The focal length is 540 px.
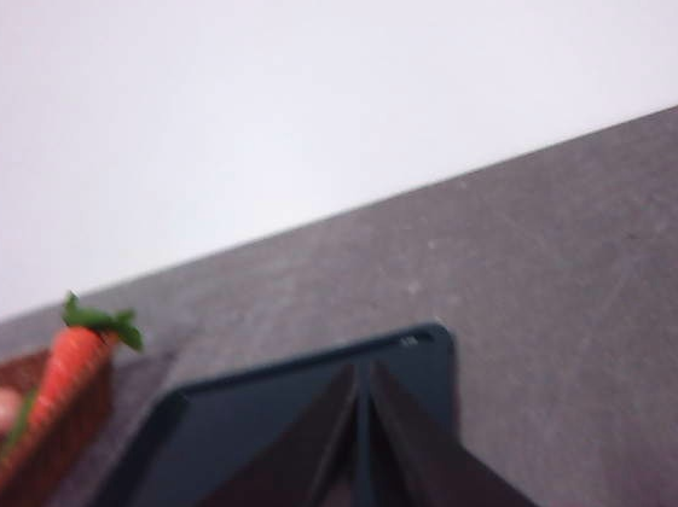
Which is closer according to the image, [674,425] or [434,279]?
[674,425]

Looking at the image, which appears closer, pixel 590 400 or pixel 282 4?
pixel 590 400

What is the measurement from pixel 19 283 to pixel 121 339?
0.528m

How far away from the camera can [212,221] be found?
32.81 inches

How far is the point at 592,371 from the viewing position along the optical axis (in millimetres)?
324

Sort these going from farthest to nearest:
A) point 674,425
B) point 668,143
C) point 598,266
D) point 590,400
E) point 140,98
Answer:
1. point 140,98
2. point 668,143
3. point 598,266
4. point 590,400
5. point 674,425

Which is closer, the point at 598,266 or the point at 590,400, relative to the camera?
the point at 590,400

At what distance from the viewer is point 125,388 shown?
0.558 m

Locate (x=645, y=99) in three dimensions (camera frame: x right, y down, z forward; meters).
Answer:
(0.367, -0.184, 0.639)

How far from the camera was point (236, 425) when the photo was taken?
41.8 cm

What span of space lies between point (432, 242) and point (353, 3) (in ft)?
1.010

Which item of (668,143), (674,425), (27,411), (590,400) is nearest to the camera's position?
(674,425)

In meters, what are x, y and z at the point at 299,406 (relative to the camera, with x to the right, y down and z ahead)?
(-0.029, 0.113, 0.406)

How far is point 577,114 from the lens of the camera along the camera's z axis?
0.661 meters

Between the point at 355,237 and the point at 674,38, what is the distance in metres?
0.430

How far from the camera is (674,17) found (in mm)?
593

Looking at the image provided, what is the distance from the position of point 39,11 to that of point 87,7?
0.070 metres

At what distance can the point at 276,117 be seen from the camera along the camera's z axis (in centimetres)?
73.9

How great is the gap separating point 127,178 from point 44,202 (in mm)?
153

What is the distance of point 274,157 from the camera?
767 mm

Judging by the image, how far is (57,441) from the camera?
44.3cm

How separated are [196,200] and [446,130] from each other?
1.250 ft

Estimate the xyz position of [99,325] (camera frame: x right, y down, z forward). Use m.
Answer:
(-0.228, 0.069, 0.533)
